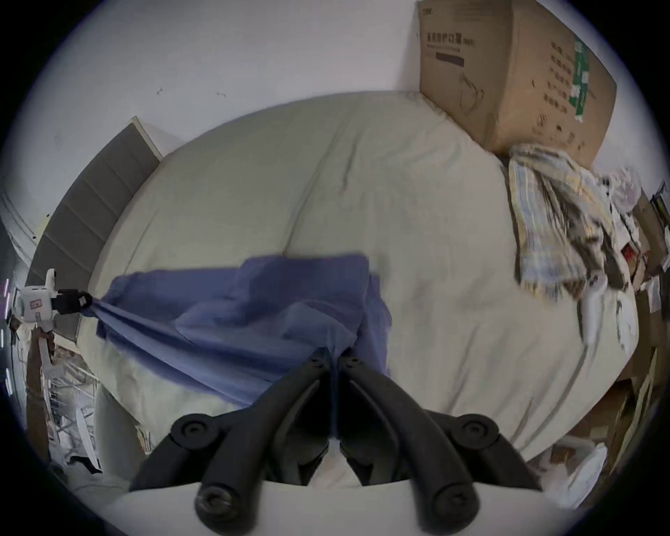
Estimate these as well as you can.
> camera to point (244,366) distance pls
6.3 inches
> Give me the range from the camera to point (321,235).
10.5 inches
> Of point (285,243) and point (333,117), which lies nearer to the camera?
point (285,243)
> please estimate depth for point (403,100)
21.0 inches
> need distance point (472,130) to point (165,206)
35.0 inches
